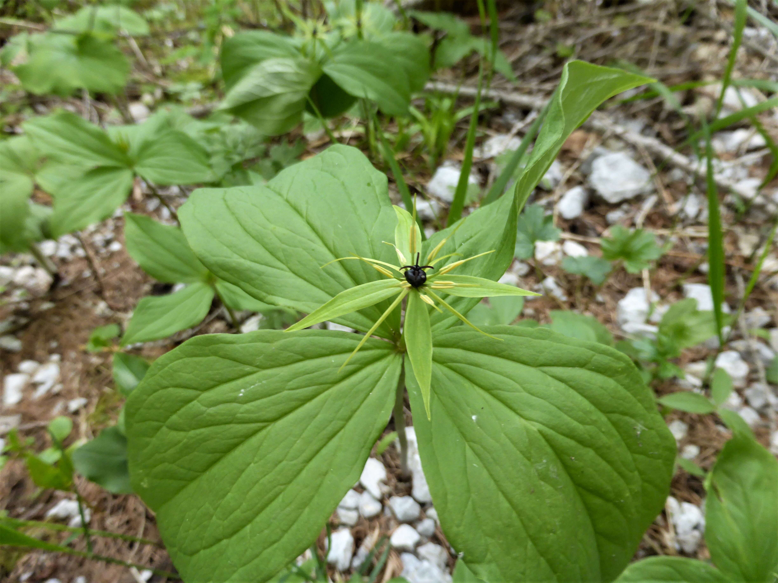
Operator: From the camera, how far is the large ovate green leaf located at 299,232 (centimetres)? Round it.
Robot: approx. 17 centimetres
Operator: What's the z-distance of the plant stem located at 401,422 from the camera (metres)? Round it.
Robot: approx. 0.19 metres
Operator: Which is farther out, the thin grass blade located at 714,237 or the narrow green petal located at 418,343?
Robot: the thin grass blade
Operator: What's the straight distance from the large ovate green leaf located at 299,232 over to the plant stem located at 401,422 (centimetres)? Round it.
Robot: approx. 8 centimetres
